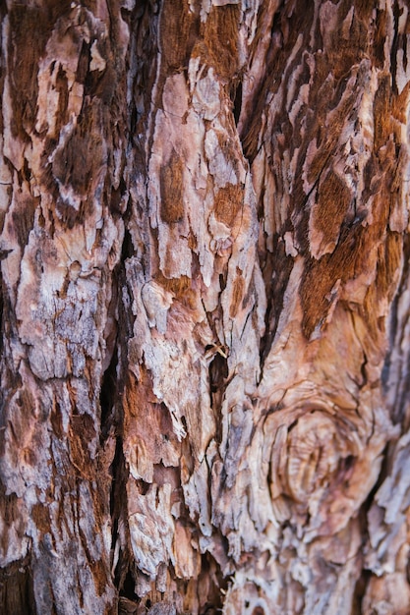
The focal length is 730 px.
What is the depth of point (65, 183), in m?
0.570
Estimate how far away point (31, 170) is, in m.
0.569
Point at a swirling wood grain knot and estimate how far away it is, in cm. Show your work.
Position in the image: (316, 469)
Edge pixels: (312, 526), (321, 408)
Apparent size = √((321 − 312)² + (526 − 408)²) = 118 px
Real size ≈ 9.5 cm
Depth = focal length × real size / apparent size = 730 × 9.5 / 118 = 58.8 cm
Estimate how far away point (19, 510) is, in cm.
59.0
